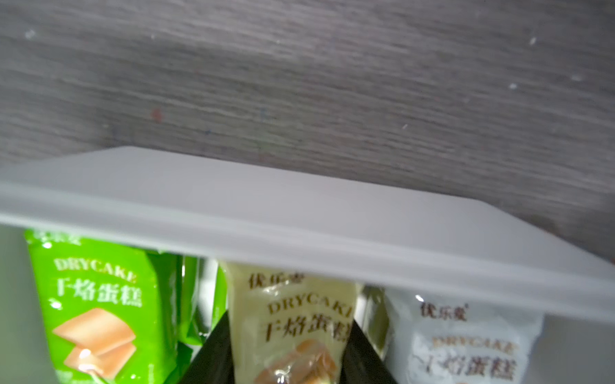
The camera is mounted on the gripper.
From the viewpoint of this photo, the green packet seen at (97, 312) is 0.075 m away.
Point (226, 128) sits 0.092 m from the camera.
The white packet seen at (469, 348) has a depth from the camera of 0.078 m.
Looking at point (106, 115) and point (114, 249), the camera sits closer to point (114, 249).
